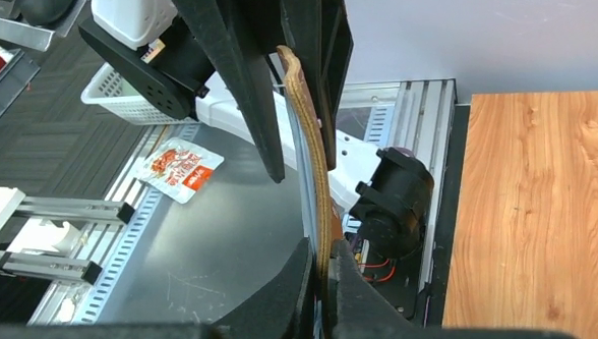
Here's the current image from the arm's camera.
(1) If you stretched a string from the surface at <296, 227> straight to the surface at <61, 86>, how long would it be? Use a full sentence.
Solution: Taking depth into account, the surface at <296, 227> and the surface at <61, 86> are 3002 millimetres apart.
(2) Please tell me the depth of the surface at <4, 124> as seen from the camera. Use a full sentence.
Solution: From the lens, the surface at <4, 124> is about 3033 millimetres away.
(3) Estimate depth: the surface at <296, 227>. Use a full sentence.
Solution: The surface at <296, 227> appears at a camera distance of 626 millimetres.
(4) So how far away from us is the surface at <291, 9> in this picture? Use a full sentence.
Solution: The estimated depth of the surface at <291, 9> from the camera is 179 millimetres.
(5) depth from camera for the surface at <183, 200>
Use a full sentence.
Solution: Seen from the camera, the surface at <183, 200> lies at a depth of 736 millimetres.
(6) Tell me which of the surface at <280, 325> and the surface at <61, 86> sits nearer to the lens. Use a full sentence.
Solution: Comparing the surface at <280, 325> with the surface at <61, 86>, the nearer to the camera is the surface at <280, 325>.
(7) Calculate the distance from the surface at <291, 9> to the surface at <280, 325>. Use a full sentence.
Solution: The distance from the surface at <291, 9> to the surface at <280, 325> is 137 millimetres.
